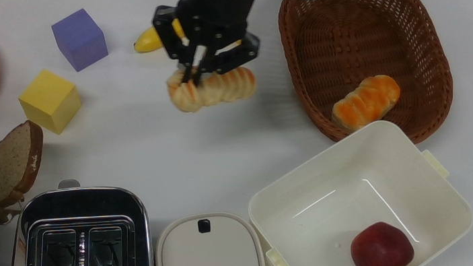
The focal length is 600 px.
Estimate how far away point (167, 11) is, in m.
0.678
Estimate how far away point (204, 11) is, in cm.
63.1
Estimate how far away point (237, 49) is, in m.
0.701
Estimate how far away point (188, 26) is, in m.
0.680
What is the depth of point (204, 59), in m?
0.711
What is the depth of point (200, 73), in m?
0.730
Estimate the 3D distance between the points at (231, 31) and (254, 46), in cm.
3.5
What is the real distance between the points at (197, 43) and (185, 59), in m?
0.027
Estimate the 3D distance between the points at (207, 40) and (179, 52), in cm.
4.2
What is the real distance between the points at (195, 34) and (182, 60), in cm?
4.8
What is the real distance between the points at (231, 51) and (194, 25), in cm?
6.7
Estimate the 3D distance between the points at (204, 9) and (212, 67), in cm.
10.6
